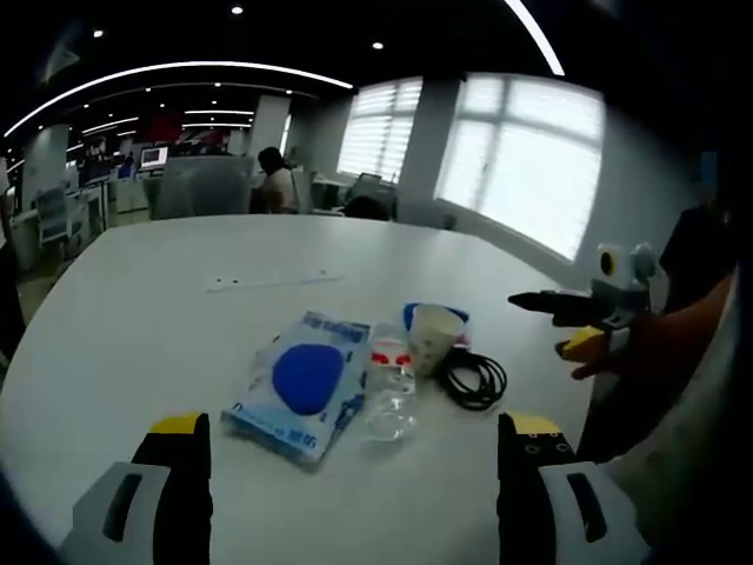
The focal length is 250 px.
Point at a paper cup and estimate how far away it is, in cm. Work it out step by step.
Pixel: (438, 328)
Edge pixels: (411, 326), (446, 353)
Apparent span = sqrt((446 - 411)**2 + (353 - 326)**2) = 44 px
True span ~ 6.0 cm
Depth = focal length * true span / apparent span = 250 * 6.0 / 44 = 34.1 cm
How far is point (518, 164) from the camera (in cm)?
182.4
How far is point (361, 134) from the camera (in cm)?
372.9
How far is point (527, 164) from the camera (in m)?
1.738
